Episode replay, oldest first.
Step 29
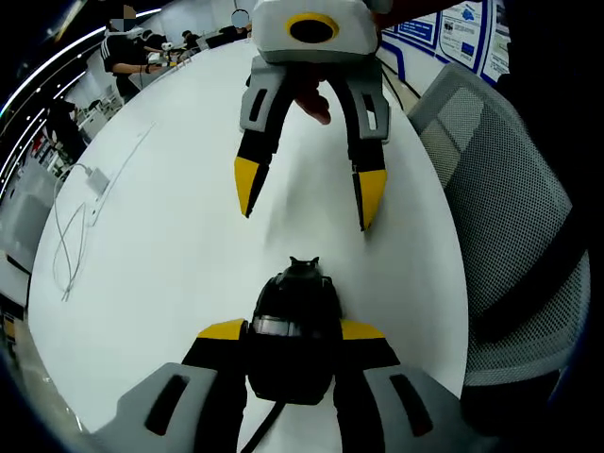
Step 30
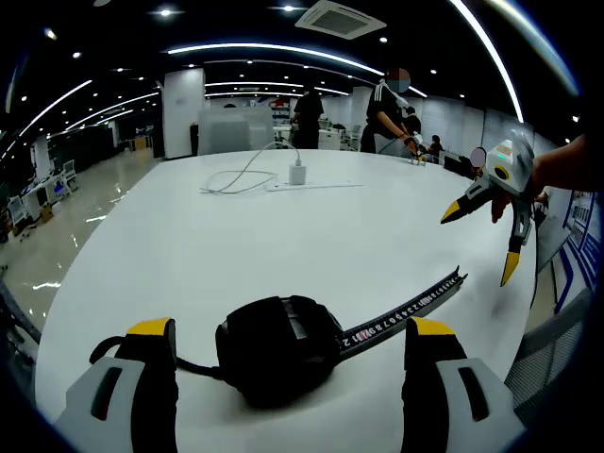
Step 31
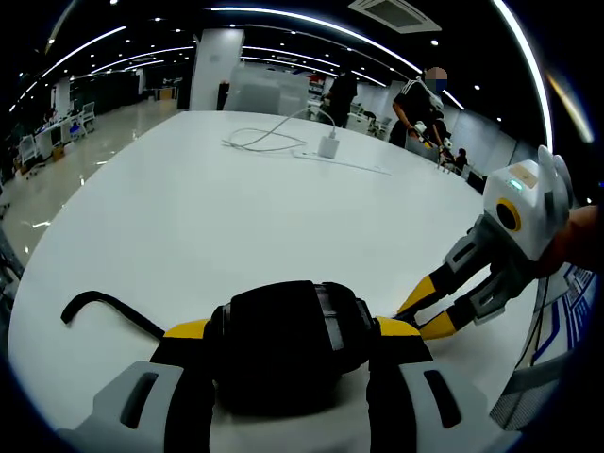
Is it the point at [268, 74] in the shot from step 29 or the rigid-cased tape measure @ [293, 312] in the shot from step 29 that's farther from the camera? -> The point at [268, 74] in the shot from step 29 lies farther out.
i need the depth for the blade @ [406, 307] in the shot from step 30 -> I'd say 19.3cm.
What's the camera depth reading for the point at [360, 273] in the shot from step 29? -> Around 17.7cm.
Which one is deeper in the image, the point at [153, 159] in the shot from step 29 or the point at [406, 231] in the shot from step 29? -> The point at [153, 159] in the shot from step 29.
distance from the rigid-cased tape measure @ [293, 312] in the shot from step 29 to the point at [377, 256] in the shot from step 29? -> 12.5cm or so.
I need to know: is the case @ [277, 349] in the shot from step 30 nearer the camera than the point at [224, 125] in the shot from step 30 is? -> Yes.
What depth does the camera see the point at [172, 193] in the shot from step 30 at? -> About 46.8cm.
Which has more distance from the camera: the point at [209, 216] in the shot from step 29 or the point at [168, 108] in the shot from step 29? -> The point at [168, 108] in the shot from step 29 is farther.
